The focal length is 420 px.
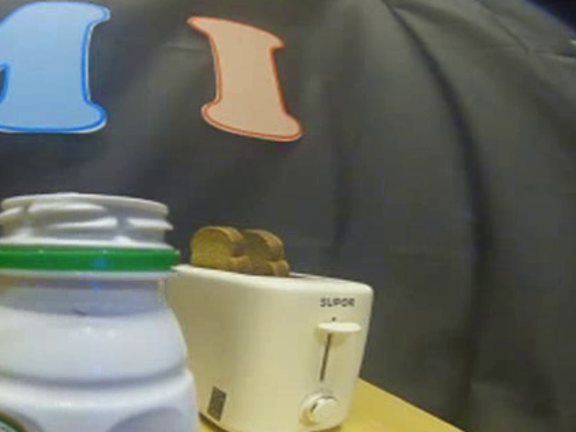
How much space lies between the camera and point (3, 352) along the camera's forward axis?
60 mm

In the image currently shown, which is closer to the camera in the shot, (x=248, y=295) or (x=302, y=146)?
(x=248, y=295)

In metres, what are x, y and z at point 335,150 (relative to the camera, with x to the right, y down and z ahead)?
(0.091, -0.121, 0.637)

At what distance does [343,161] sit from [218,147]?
0.715 ft

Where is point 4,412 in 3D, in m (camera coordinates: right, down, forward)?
(-0.050, 0.040, 0.053)

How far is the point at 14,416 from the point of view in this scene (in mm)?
53

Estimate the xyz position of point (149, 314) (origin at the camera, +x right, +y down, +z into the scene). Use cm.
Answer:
(-3.0, 2.4, 8.0)

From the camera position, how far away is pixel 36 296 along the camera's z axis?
67 millimetres

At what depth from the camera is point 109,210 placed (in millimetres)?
79

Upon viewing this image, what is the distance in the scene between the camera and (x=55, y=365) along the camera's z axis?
2.40 inches

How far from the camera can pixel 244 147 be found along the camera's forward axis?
1.796ft

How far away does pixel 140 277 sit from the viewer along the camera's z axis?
78mm

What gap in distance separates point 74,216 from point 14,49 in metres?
0.471

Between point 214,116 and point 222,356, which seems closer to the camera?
point 222,356

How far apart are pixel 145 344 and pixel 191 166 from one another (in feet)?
1.467

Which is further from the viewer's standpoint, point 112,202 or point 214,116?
point 214,116

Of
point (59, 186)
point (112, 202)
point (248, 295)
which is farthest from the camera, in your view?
point (59, 186)

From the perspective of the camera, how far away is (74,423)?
0.057m

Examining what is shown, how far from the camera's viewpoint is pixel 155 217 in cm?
8.8

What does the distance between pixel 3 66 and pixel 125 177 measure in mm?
222

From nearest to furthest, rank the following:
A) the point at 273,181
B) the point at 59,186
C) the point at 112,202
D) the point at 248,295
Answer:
the point at 112,202 → the point at 248,295 → the point at 59,186 → the point at 273,181

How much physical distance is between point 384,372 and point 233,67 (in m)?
0.564
